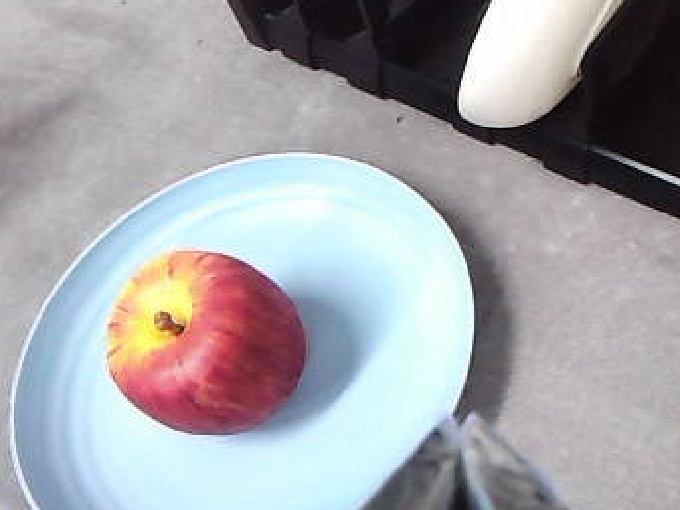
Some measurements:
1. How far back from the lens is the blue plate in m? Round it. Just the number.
0.36
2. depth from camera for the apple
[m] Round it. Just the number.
0.33
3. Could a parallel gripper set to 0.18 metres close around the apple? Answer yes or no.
Yes
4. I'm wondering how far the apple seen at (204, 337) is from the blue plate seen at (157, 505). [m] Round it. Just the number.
0.08
